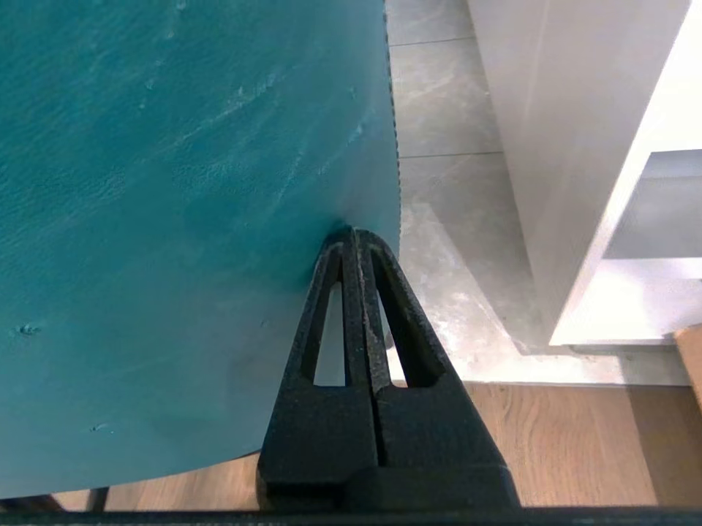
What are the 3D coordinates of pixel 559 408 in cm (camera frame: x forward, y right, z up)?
(75.7, 32.5, -22.8)

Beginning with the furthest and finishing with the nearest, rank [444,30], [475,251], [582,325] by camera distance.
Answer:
[444,30], [475,251], [582,325]

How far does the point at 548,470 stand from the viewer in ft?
2.304

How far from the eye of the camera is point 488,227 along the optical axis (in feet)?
3.346

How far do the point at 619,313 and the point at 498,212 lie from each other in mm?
385

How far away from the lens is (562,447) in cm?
71.9

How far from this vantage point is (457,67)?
1420 mm

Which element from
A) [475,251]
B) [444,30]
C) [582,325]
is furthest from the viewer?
[444,30]

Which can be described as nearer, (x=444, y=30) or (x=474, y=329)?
(x=474, y=329)

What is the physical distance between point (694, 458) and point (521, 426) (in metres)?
0.230

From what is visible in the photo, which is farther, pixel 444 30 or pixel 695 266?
pixel 444 30

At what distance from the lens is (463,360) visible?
2.720ft

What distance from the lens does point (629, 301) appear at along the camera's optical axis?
2.398ft

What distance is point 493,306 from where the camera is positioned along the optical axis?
894 millimetres

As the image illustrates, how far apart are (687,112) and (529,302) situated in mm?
524

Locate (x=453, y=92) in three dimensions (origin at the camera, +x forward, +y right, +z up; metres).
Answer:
(1.345, 0.286, 0.481)

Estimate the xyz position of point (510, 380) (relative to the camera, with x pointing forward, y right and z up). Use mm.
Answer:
(795, 261, -194)

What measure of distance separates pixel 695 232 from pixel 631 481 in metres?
0.417

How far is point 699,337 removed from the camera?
0.632 meters

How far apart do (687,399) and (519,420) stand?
0.250m

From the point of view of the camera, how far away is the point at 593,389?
0.771 metres

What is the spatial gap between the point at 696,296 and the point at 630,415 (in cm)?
20.2
